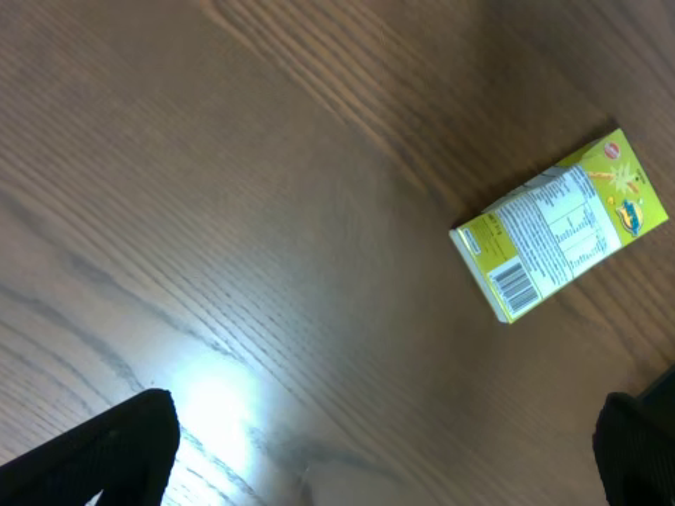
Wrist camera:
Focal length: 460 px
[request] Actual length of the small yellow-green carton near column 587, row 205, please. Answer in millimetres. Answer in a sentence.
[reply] In the real world, the longest dimension of the small yellow-green carton near column 587, row 205 is about 150 mm.
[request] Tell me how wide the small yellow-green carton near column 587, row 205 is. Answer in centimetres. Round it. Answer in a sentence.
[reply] The small yellow-green carton near column 587, row 205 has a width of 8 cm.
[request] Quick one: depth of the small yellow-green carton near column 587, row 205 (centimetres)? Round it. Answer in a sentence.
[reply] The small yellow-green carton near column 587, row 205 appears at a camera distance of 33 cm.
